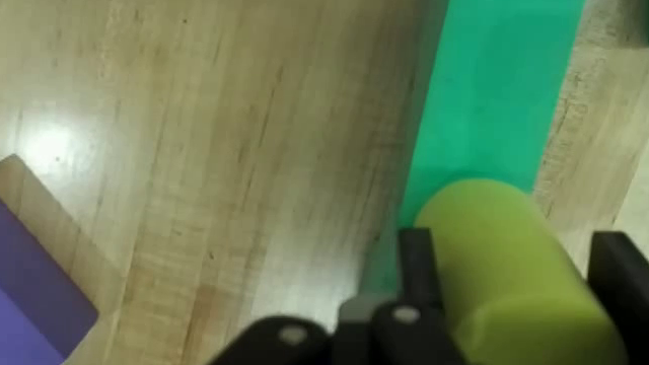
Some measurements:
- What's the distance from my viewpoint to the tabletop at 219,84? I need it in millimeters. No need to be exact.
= 292
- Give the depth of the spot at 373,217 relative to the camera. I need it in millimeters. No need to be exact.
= 302
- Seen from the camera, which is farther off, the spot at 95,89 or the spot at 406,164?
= spot at 95,89
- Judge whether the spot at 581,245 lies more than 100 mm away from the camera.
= yes
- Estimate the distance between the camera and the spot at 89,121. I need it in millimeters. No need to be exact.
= 301
